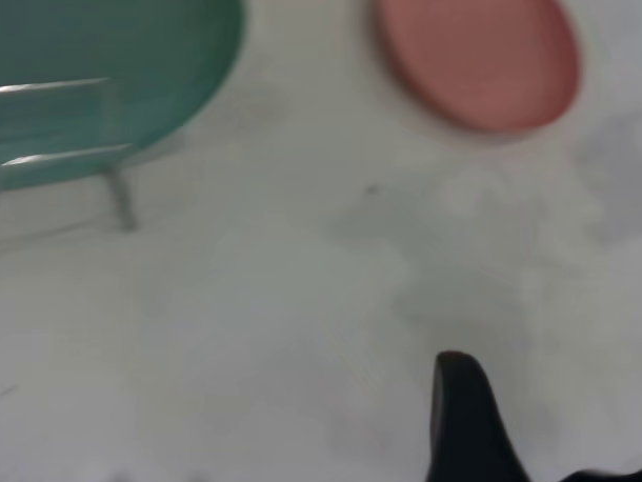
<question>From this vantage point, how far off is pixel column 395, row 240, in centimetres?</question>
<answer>It's about 43.5 cm away.</answer>
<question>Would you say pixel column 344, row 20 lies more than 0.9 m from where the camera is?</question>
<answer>no</answer>
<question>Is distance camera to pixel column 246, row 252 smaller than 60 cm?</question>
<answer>yes</answer>
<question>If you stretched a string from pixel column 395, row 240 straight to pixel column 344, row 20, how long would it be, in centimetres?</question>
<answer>Just about 17.5 cm.</answer>
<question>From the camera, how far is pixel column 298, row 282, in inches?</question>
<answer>Roughly 15.6 in.</answer>
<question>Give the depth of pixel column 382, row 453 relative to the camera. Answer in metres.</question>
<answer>Looks like 0.372 m.</answer>
